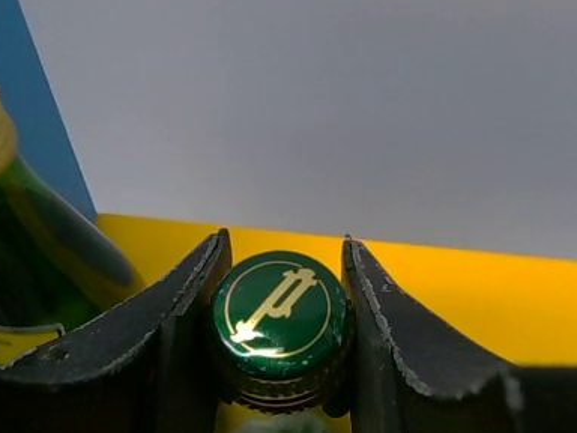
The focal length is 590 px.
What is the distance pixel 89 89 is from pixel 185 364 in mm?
464

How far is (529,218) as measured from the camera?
55.9cm

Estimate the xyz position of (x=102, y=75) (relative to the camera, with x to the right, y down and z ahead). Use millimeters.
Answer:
(-151, -115, 479)

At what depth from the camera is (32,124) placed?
0.817 feet

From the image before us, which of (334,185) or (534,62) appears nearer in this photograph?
(534,62)

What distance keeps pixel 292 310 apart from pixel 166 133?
0.45m

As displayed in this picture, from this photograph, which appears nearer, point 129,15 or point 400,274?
point 400,274

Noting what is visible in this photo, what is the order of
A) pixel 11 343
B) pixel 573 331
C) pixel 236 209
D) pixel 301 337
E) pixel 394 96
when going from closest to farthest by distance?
1. pixel 301 337
2. pixel 11 343
3. pixel 573 331
4. pixel 394 96
5. pixel 236 209

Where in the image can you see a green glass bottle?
[280, 320]

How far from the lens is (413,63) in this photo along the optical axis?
1.419 ft

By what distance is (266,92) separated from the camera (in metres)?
0.47

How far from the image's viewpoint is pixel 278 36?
428mm

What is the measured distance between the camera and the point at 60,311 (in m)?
0.18

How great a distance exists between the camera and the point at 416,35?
0.41 m

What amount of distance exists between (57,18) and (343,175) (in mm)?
269

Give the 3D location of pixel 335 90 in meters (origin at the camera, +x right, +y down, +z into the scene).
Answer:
(0.038, -0.100, 0.463)

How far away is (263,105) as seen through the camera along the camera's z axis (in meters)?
0.48

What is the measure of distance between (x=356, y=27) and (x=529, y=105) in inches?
6.08
